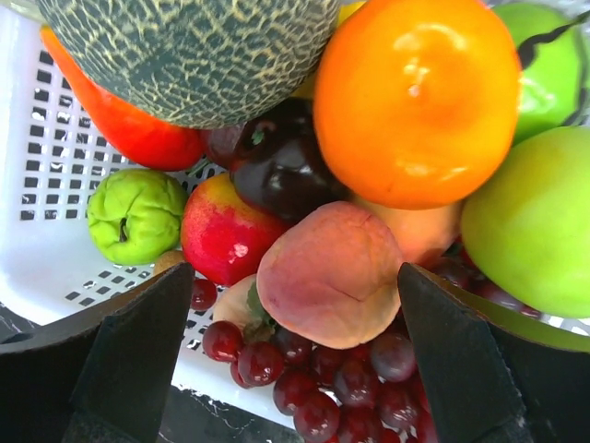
For alignment with the dark red fruit located at column 222, row 337, would you move the gripper left or right? Left
How much lateral travel brings the tool tip in line with the basket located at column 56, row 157? Left: 14.8 centimetres
The orange fruit located at column 418, row 78 sits on which side of the fingers, left or right? Right
Advance the TCP 7.1 centimetres along its approach direction: would it remain short of the orange fruit located at column 418, row 78? True or false? False
How far does the hand need to go straight ahead to be even with the basket? Approx. 9.5 centimetres
